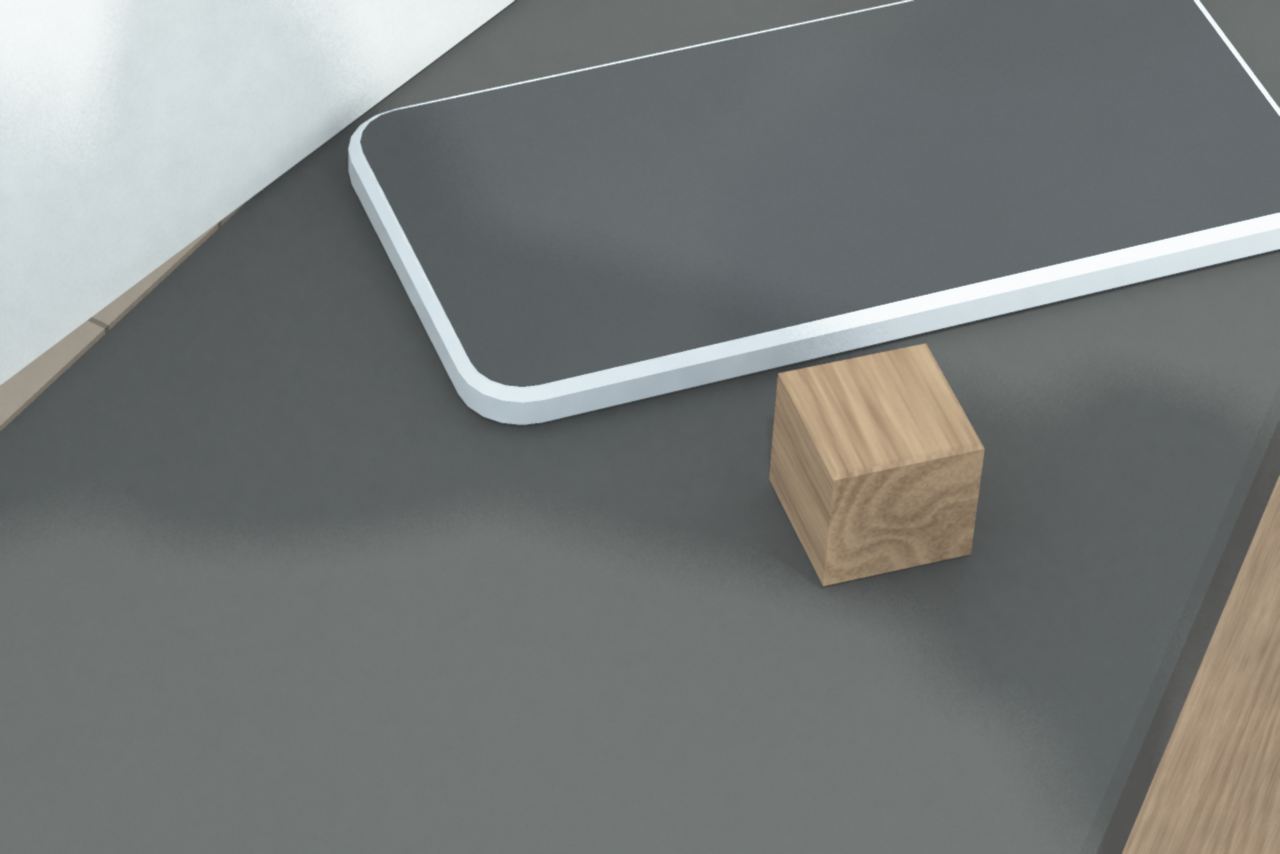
Depth to the cube seen at [875, 464], please. Measure in m. Use a full sentence. The cube seen at [875, 464] lies at roughly 0.682 meters from the camera.
How far is it from the cube seen at [875, 464] over to the spot at [597, 308] (m)? Use a full sentence. The distance separating the cube seen at [875, 464] and the spot at [597, 308] is roughly 0.069 meters.
Are the camera and the spot at [597, 308] separated by more than 1.5 meters? Reply YES or NO. NO
Along the viewing direction, how far away is the spot at [209, 190] (m)? Use a full sentence. Along the camera's viewing axis, the spot at [209, 190] is 0.745 meters out.
Estimate the true distance between the spot at [1010, 276] and the spot at [27, 298]. Measure in m. Use a full sentence. The 3D distance between the spot at [1010, 276] and the spot at [27, 298] comes to 0.163 meters.
How far from the camera would you say the spot at [1010, 276] is (m)? Use a full sentence. Measured from the camera, the spot at [1010, 276] is 0.740 meters away.
Distance from the spot at [209, 190] to the spot at [537, 431] (m)? Use a full sentence. Going straight from the spot at [537, 431] to the spot at [209, 190] covers 0.073 meters.
